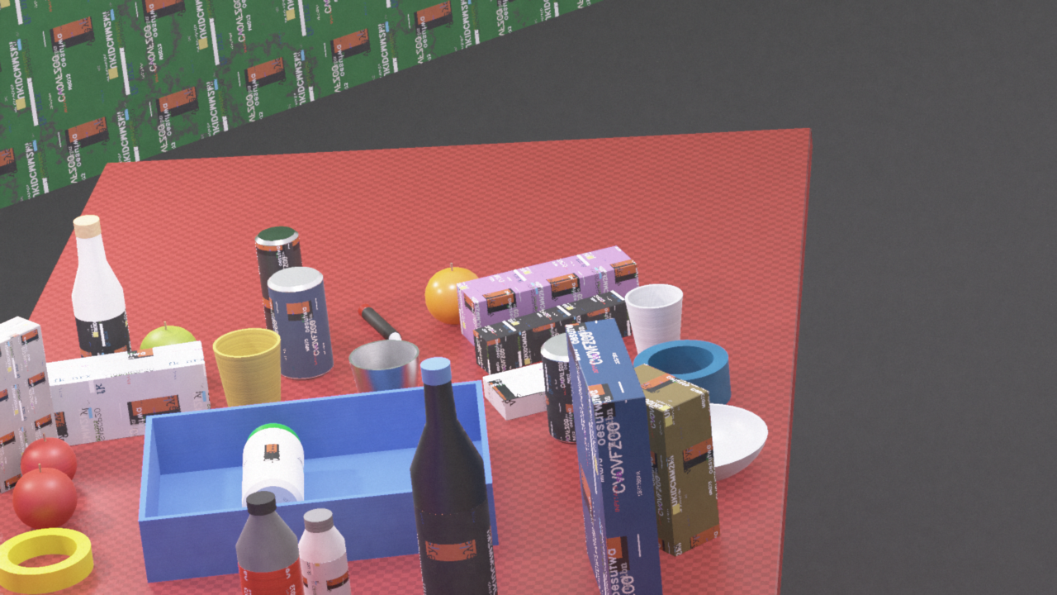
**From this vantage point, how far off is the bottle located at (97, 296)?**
About 4.54 meters from the camera.

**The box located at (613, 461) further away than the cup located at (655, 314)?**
no

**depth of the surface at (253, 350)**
Approximately 4.52 meters.

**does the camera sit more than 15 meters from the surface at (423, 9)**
no

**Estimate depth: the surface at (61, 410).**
4.50 meters or so.

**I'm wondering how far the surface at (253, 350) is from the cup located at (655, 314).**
Best guess: 0.47 meters.

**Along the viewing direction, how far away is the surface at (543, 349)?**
Depth: 4.38 meters.

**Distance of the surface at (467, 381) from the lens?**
Somewhere near 4.58 meters.

